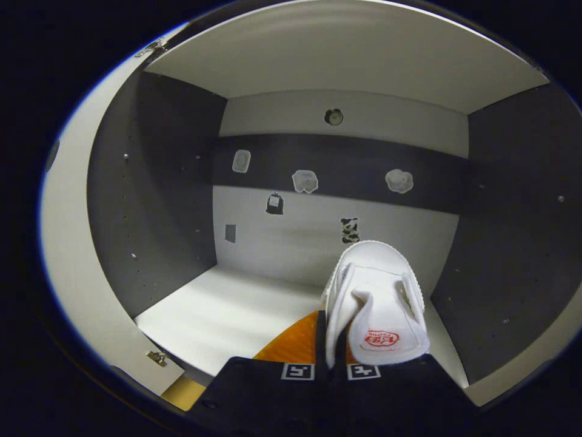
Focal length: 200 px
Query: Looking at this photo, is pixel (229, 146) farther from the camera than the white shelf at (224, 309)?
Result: yes
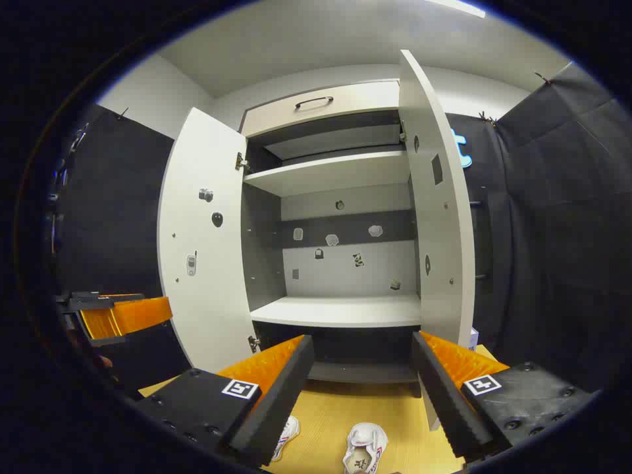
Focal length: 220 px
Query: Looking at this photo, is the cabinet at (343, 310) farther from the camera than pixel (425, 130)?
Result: yes
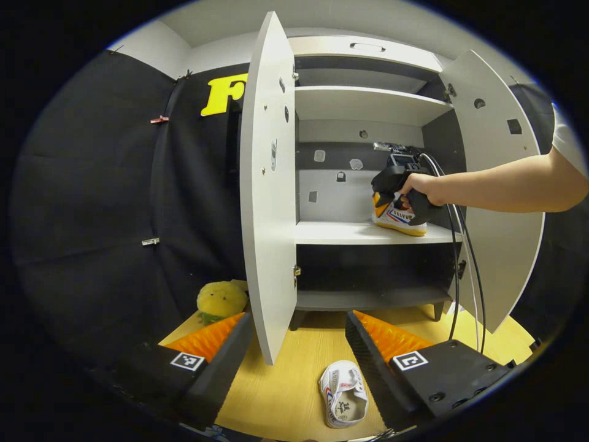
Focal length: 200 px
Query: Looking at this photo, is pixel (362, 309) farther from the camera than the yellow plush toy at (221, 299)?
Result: no
